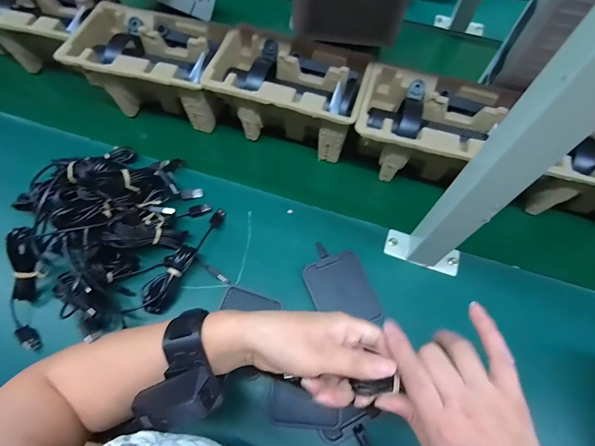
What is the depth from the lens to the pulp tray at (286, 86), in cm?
51.1
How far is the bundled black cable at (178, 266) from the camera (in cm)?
42.5
